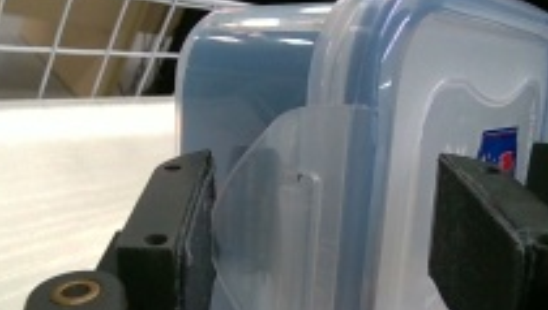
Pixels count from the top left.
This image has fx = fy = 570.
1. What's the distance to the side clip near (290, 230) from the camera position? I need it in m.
0.104 m
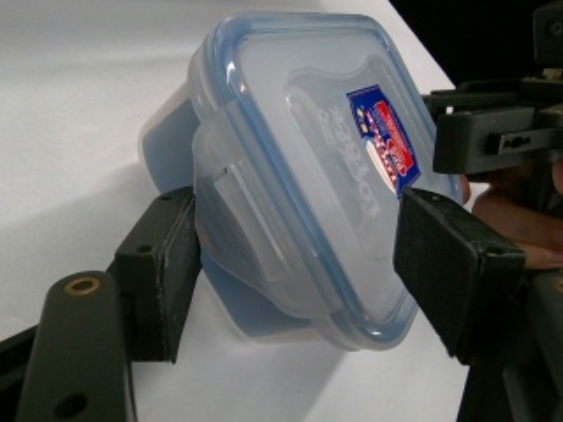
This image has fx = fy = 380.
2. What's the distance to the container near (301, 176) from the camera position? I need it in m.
0.087 m
